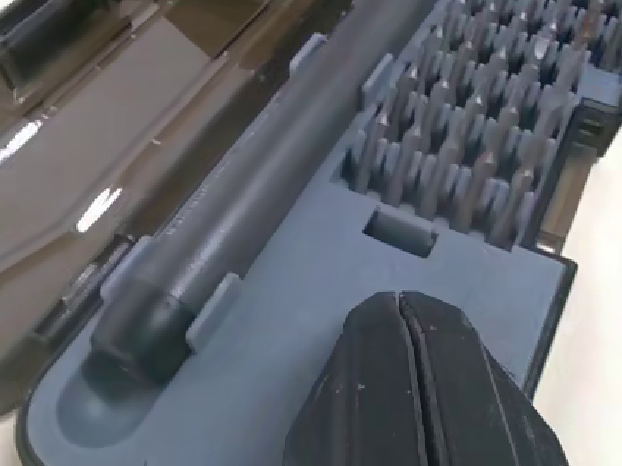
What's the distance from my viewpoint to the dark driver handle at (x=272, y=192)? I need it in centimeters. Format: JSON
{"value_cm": 11.9}
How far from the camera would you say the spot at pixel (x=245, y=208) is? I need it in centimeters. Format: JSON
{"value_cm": 11.5}
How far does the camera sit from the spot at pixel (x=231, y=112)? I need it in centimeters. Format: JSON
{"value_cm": 14.3}
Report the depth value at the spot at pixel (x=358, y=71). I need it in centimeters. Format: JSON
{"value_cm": 14.1}
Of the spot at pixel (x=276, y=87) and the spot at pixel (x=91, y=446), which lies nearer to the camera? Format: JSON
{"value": "spot at pixel (x=91, y=446)"}
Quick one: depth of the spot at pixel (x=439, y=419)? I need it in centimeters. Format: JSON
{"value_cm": 6.0}
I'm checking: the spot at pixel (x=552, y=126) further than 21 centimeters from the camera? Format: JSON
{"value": false}
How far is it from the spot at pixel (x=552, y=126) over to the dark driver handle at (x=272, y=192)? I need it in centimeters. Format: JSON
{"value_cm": 6.3}
